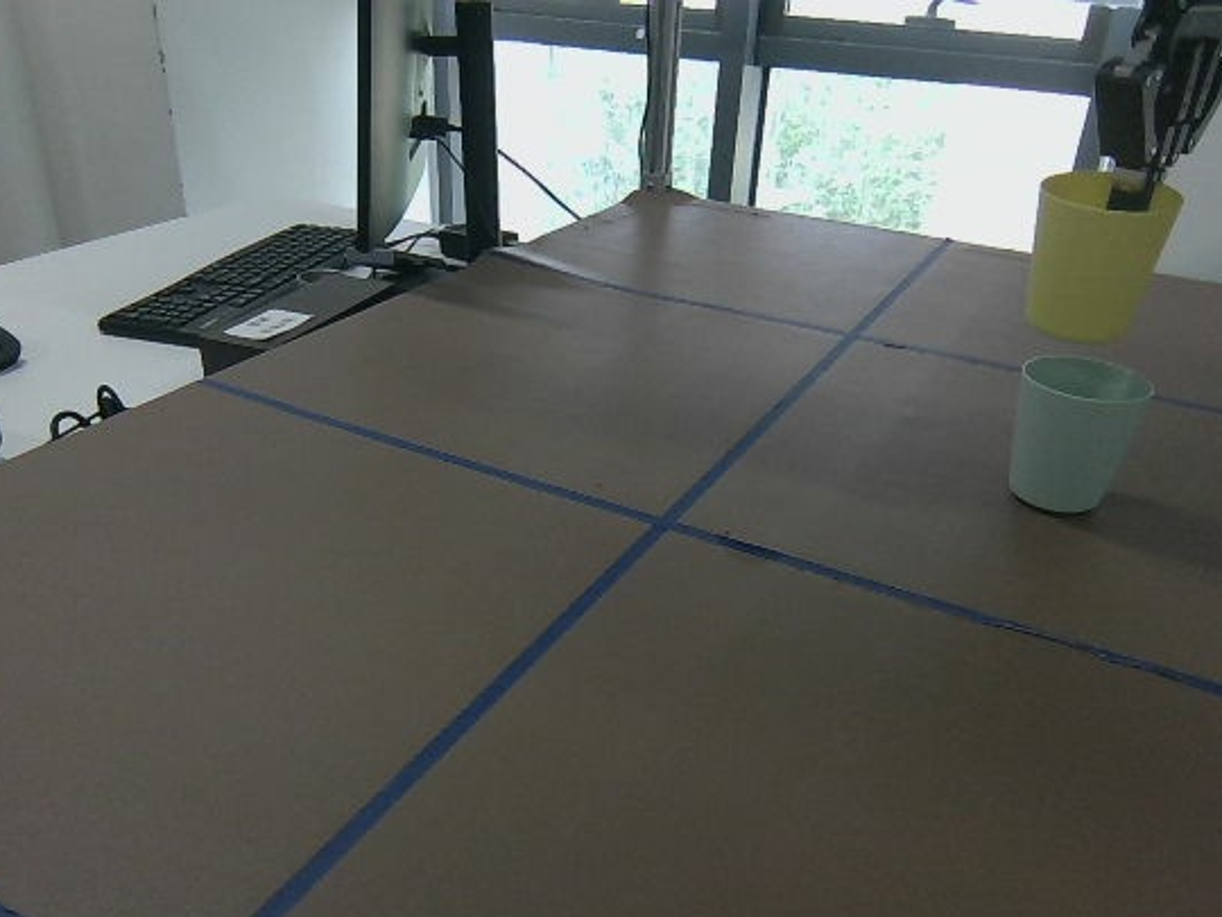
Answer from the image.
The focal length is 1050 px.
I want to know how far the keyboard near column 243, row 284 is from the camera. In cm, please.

120.9

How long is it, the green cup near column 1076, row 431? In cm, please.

10.6

